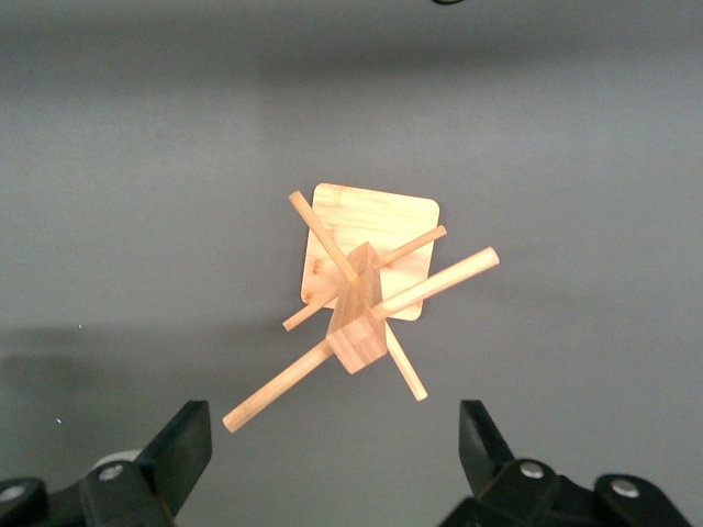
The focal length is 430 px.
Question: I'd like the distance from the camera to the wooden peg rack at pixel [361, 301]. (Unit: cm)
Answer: 25.7

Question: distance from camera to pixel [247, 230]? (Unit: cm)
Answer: 57.2

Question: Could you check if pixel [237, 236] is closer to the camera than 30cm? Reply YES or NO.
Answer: NO

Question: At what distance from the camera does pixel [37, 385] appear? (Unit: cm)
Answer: 61.7

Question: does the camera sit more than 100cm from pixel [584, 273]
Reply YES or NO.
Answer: NO

